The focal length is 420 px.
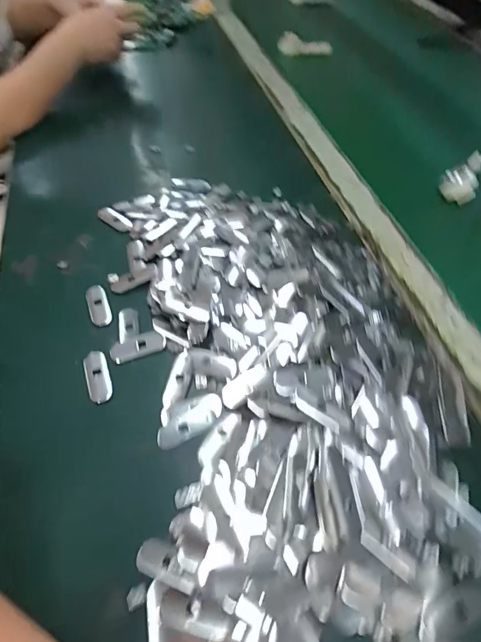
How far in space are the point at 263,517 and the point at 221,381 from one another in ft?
0.381

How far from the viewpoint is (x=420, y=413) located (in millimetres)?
334

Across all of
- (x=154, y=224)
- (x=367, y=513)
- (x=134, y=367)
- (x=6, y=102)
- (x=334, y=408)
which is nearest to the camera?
(x=367, y=513)

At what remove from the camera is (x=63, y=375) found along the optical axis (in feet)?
1.257

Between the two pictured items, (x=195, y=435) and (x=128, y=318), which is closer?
(x=195, y=435)

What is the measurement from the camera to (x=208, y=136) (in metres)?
0.877

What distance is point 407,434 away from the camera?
1.057ft

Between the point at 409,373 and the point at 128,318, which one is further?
the point at 128,318

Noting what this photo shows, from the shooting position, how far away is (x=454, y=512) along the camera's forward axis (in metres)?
0.295

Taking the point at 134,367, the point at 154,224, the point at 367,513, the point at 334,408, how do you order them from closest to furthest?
the point at 367,513 < the point at 334,408 < the point at 134,367 < the point at 154,224

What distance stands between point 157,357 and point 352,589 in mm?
235

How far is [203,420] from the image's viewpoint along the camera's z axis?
348mm

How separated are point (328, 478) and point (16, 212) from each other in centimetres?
73.3

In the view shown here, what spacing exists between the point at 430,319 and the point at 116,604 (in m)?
0.341

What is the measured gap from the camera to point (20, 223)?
778 mm

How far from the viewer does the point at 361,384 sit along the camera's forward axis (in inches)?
13.90

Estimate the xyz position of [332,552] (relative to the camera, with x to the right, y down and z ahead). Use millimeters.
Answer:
(61, 155, 283)

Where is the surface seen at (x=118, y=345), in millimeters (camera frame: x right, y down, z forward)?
(-115, 23, 396)

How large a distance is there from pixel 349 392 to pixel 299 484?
3.54 inches

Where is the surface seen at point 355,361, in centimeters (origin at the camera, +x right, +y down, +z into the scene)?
(10.0, 3.5, 36.6)

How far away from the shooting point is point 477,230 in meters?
0.495

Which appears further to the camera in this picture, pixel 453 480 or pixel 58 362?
pixel 58 362

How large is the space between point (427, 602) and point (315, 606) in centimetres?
7.0
